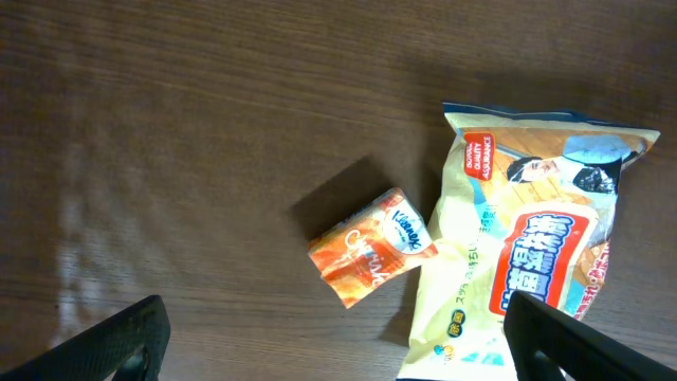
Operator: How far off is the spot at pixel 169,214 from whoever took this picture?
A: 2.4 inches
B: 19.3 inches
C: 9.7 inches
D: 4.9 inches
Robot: C
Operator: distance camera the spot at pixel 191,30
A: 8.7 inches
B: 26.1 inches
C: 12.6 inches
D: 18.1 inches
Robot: A
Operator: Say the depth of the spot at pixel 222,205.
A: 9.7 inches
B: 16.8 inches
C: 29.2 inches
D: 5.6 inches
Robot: A
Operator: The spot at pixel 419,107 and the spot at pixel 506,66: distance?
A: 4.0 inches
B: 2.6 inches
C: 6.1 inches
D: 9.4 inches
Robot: B
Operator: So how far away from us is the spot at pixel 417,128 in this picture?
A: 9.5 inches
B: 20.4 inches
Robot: A
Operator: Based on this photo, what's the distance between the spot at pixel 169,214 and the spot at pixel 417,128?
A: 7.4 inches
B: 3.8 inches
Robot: A
